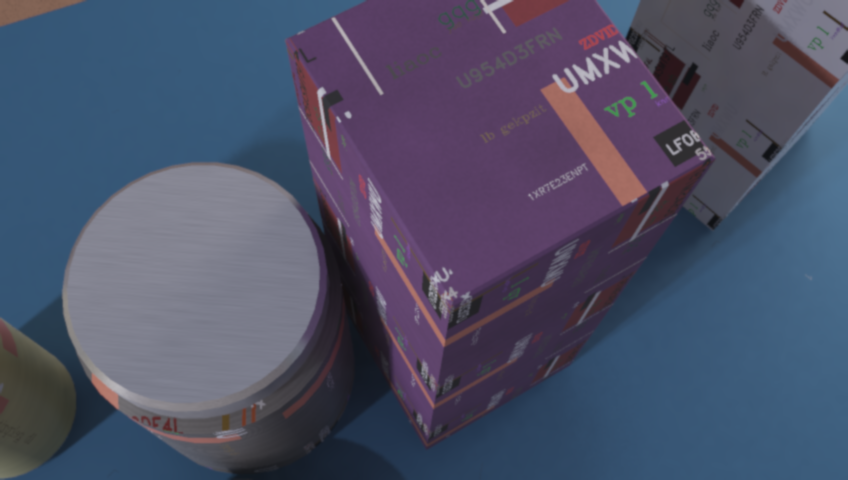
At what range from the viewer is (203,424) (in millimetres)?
286

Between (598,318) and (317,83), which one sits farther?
(598,318)

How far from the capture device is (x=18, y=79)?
0.441 m

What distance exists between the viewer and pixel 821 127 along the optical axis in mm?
442

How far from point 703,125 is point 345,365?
0.537ft

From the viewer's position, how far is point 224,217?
0.290 meters

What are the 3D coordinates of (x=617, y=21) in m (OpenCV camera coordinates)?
(0.092, -0.104, 0.459)

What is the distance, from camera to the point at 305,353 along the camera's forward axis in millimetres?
284

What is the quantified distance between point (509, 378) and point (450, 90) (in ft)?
0.480

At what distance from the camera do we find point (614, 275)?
27.2 centimetres

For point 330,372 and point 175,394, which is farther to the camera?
point 330,372

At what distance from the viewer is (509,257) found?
0.204m

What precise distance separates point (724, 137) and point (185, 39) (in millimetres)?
246

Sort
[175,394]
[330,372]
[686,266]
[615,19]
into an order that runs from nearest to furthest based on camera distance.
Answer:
[175,394]
[330,372]
[686,266]
[615,19]

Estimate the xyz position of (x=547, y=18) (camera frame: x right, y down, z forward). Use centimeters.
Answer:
(2.9, -5.2, 22.5)

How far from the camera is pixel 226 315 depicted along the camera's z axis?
280 mm

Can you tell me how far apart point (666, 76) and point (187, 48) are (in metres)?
0.219

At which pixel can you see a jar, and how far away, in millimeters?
[213,316], 280 millimeters
